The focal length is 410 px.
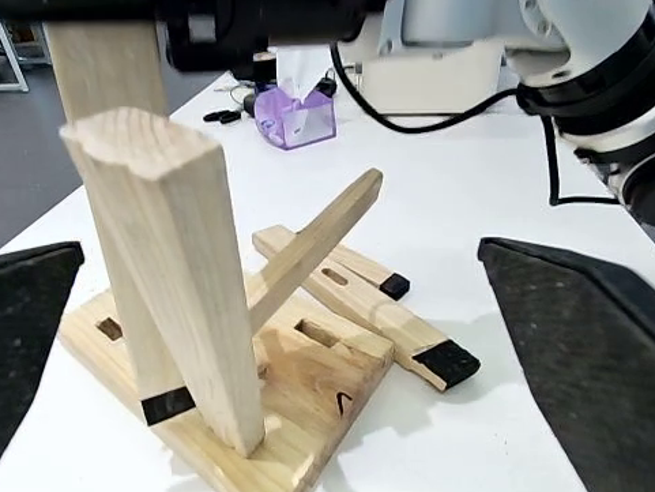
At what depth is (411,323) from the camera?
331 millimetres

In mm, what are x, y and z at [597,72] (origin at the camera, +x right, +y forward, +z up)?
(127, 200, 81)

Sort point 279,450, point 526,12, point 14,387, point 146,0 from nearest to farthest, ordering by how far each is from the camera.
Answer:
point 14,387 < point 146,0 < point 526,12 < point 279,450

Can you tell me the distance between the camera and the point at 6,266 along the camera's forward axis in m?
0.071

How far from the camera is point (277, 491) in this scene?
0.223 metres

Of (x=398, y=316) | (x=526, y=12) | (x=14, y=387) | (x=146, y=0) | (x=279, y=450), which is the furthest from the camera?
(x=398, y=316)

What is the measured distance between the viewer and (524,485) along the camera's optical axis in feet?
0.822

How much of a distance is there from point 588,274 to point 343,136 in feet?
2.418

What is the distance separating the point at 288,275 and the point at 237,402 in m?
0.070

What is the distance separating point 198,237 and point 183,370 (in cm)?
9.0

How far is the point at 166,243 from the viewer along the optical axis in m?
0.137

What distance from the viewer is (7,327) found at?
6.9cm

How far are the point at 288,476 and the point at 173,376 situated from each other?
0.276 feet

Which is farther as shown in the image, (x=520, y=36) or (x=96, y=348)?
(x=96, y=348)

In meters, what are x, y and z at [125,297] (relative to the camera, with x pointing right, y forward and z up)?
(-0.092, 0.184, -0.024)

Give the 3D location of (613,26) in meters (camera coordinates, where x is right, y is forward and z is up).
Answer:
(0.124, 0.185, 0.095)

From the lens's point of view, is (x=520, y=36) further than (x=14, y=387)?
Yes

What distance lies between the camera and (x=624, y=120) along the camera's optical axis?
0.716 ft

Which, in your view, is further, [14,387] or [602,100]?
[602,100]

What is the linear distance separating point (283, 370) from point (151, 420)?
9.4 centimetres

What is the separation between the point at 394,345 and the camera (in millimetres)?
317

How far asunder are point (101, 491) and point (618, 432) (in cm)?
29.3

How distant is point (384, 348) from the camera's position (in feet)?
1.012
